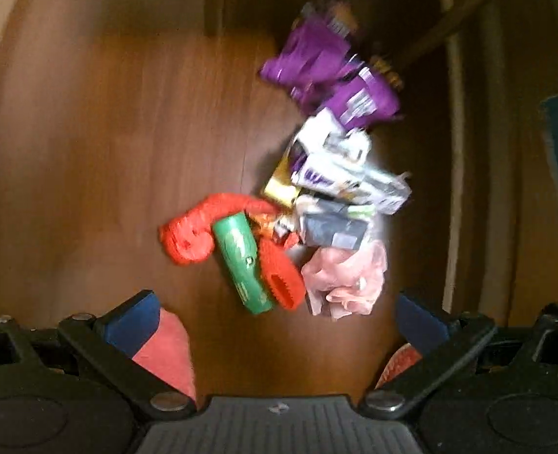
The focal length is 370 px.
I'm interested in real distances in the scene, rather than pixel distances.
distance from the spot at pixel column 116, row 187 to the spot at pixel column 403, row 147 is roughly 17.1in
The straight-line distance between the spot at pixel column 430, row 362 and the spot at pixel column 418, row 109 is 21.8in.
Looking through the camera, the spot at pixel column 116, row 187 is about 18.9in away.
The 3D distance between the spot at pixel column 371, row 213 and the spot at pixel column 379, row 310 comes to 6.6in.
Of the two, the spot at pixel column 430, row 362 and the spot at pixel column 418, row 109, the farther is the spot at pixel column 418, row 109.
